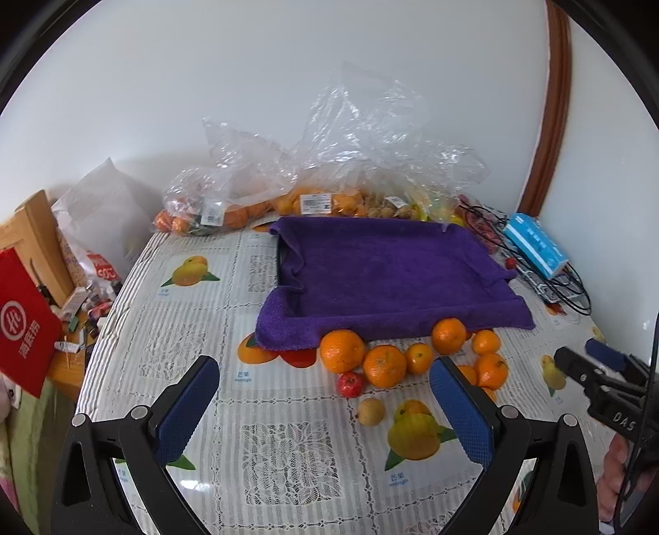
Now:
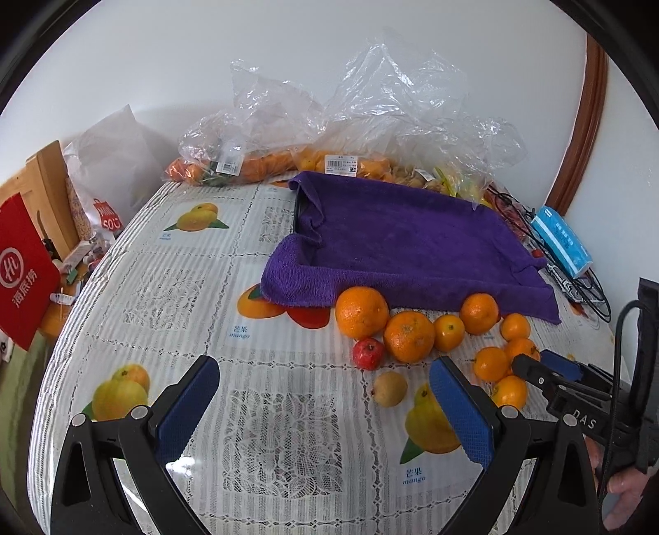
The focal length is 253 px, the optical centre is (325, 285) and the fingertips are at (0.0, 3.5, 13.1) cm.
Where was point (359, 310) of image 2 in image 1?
[339, 351]
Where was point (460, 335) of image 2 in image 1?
[429, 359]
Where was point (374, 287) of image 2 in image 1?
[351, 329]
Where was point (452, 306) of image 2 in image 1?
[424, 332]
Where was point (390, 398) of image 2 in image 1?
[371, 419]
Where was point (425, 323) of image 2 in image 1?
[396, 355]
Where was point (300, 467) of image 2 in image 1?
[304, 480]
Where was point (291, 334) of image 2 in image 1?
[286, 374]
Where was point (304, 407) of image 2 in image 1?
[302, 433]
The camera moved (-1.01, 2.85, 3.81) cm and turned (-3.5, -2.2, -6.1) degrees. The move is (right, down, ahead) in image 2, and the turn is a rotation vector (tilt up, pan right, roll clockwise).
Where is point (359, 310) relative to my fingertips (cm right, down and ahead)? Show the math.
In image 1: (339, 351)
Lens distortion: too large to triangulate
Depth by eye ≈ 18.2 cm
Right of the camera = (x - centre x) * depth / focal length = (359 - 325) * 18.2 / 253 = 2.4 cm
Down from the camera = (y - centre y) * depth / focal length = (310 - 285) * 18.2 / 253 = 1.8 cm
Offset = (right, down, depth) - fingertips = (2.4, 1.8, 18.2) - (0.0, 3.5, 13.1) = (2.4, -1.7, 5.1) cm
Between the fingers? no
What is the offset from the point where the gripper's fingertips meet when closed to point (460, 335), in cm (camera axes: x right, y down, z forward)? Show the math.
In image 1: (429, 359)
Lens distortion: too large to triangulate
Depth by eye ≈ 18.4 cm
Right of the camera ≈ 11.1 cm
Down from the camera ≈ 4.1 cm
Offset = (right, down, depth) - fingertips = (11.1, 4.1, 18.4) - (0.0, 3.5, 13.1) = (11.1, 0.6, 5.3) cm
Between the fingers? no
